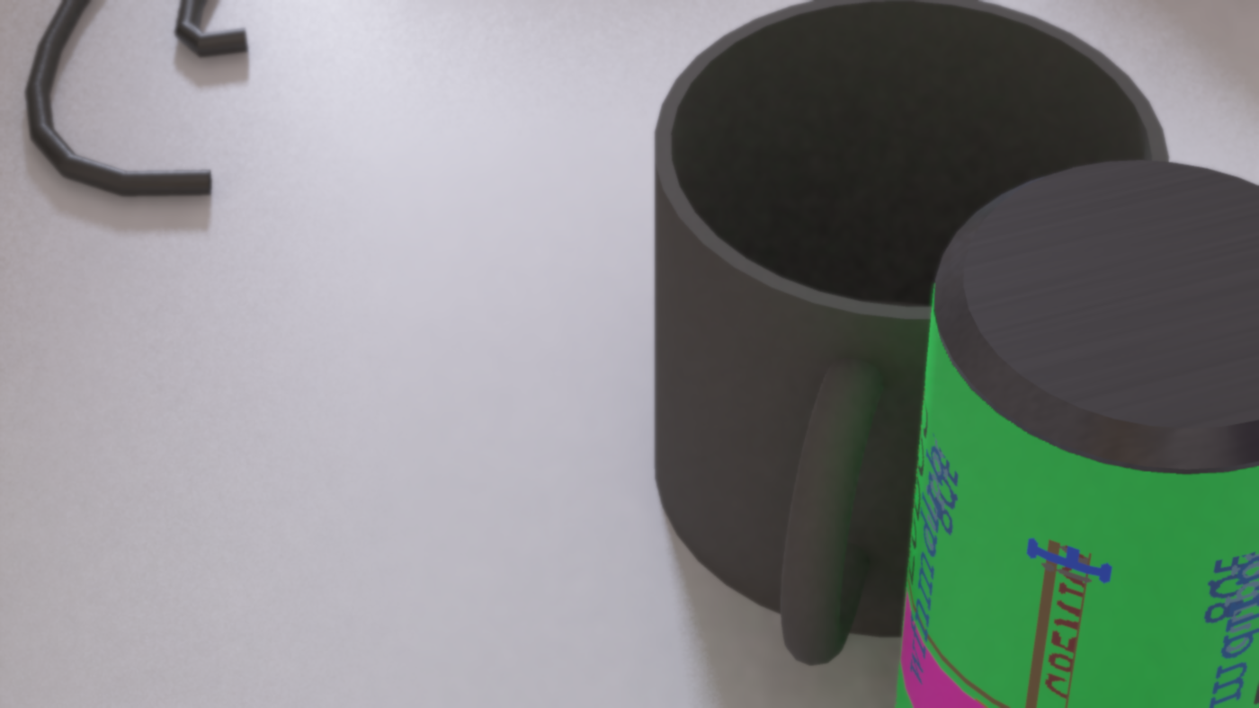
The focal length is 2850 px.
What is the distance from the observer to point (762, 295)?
1.575ft

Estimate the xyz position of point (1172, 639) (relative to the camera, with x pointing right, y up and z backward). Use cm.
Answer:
(8.0, -4.2, -41.9)

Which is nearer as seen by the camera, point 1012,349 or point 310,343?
point 1012,349

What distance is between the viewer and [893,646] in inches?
20.69

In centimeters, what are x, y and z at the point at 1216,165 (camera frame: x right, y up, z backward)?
(12.9, 4.1, -62.5)

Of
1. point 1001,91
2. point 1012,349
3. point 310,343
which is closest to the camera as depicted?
point 1012,349

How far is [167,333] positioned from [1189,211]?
241 mm

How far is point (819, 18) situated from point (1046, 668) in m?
0.155

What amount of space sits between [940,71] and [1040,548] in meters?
0.155

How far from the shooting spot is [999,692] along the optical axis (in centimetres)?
43.9

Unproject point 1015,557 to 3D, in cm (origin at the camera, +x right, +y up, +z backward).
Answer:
(5.7, -3.0, -41.8)

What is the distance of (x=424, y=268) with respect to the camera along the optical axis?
0.602 m

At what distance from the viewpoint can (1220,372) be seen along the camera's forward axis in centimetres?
40.2

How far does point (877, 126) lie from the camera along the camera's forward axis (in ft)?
1.823

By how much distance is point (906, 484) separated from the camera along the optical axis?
1.637 feet

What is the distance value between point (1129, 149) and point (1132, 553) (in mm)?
130

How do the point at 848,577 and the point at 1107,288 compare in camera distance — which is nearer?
the point at 1107,288

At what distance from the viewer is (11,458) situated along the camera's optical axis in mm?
562

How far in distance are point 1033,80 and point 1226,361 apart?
0.143 metres

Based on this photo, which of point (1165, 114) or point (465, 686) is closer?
point (465, 686)

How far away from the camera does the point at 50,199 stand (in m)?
0.619

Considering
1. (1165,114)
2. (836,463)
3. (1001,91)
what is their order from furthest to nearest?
(1165,114), (1001,91), (836,463)
